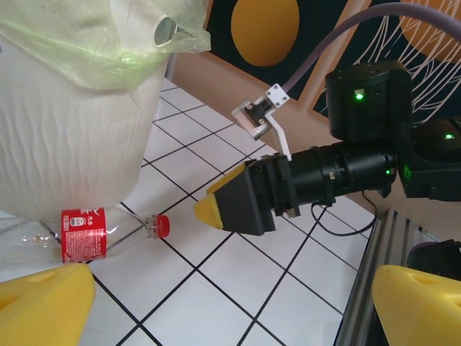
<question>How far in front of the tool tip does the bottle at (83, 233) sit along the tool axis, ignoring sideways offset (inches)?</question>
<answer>7.2</answer>
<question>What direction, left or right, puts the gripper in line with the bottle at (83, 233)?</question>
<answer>left</answer>
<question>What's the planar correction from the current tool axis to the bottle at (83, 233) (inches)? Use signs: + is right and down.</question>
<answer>(-6.5, 5.0)</answer>
